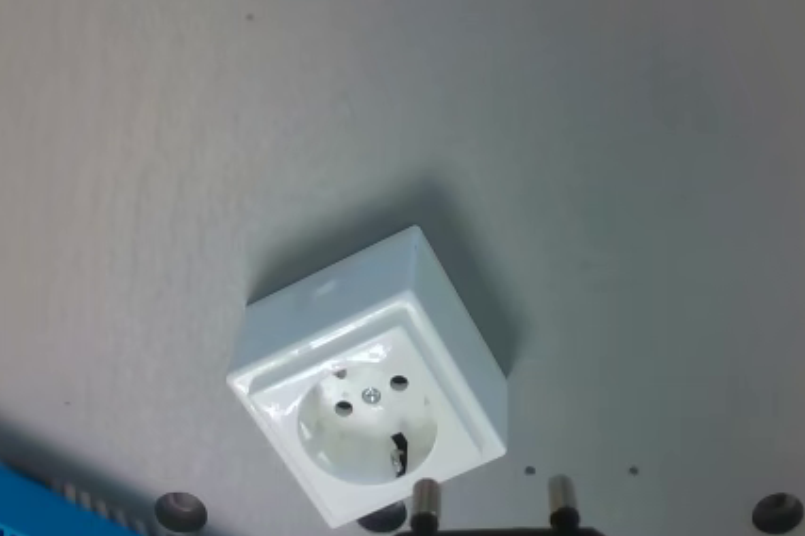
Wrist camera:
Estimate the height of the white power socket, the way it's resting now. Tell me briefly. The white power socket rises 5.0 cm from the work surface.
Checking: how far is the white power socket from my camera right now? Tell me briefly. The camera sees the white power socket at a depth of 32.9 cm.
